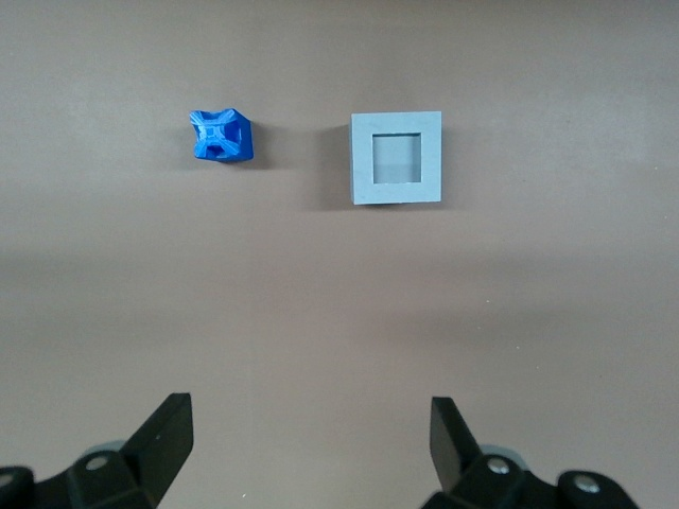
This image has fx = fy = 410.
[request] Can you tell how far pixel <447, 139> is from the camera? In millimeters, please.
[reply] 489mm
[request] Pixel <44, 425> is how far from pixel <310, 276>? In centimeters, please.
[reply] 40.4cm
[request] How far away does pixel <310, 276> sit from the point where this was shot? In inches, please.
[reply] 20.1in
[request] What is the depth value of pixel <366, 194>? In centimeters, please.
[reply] 42.5cm
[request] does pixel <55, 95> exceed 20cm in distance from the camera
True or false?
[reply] true
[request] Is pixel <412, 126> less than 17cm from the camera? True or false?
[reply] false
